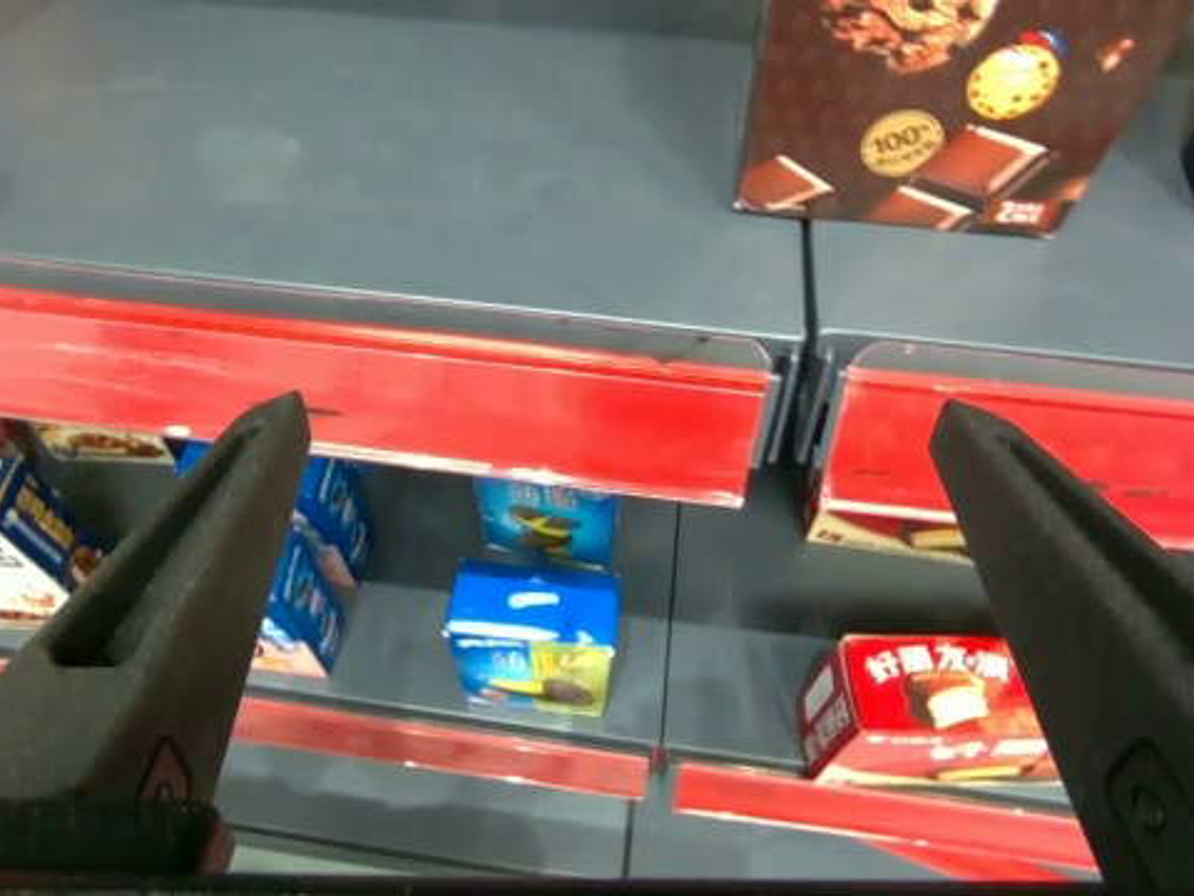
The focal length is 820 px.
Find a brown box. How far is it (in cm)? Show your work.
Pixel: (934, 100)
Opposite edges: (747, 118), (1128, 118)
Size in the image = 1128 - 747 = 381 px
Physical size: about 9.1 cm
Depth = focal length * physical size / size in the image = 820 * 9.1 / 381 = 19.6 cm
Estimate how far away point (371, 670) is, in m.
0.57
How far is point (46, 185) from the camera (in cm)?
24.8
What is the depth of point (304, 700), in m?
0.56
